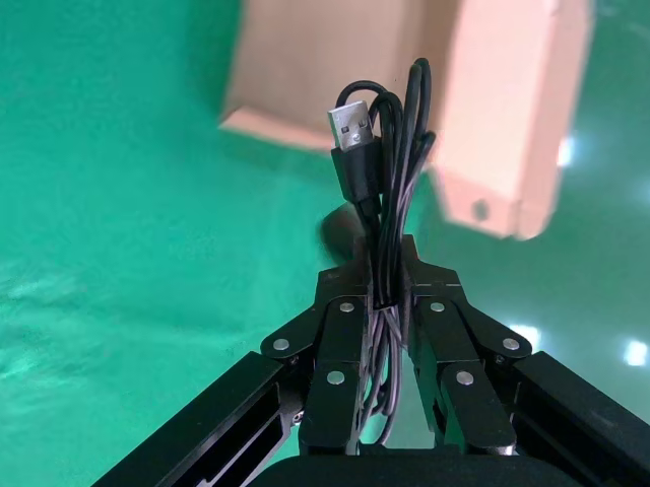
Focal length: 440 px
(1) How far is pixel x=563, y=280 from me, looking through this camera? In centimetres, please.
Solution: 55.0
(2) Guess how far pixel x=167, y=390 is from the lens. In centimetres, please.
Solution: 39.1
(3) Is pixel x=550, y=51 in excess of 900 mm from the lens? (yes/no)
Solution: No.
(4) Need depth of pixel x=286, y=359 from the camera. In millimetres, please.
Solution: 98
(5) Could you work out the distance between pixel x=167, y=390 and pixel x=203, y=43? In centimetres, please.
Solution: 29.4
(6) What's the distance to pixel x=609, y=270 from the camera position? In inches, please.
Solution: 22.9
